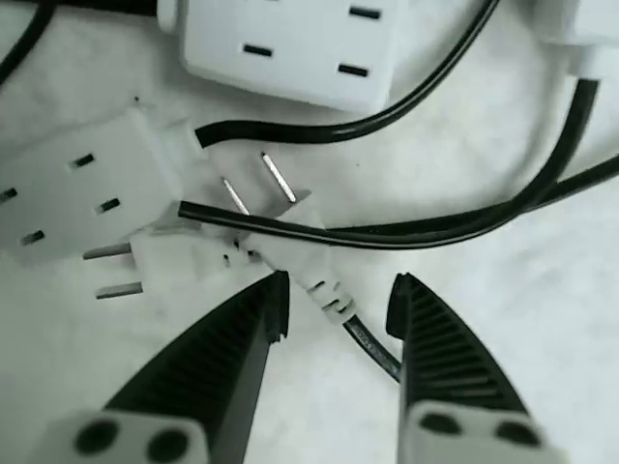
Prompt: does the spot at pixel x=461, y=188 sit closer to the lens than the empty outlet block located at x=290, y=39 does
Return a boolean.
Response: false

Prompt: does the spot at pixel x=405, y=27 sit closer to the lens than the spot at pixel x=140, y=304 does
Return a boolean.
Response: true

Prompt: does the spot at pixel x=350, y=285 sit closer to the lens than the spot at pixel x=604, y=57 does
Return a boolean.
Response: false

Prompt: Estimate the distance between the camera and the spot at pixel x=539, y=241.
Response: approx. 0.135 metres

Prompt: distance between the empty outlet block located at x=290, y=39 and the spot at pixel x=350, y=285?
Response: approx. 0.075 metres

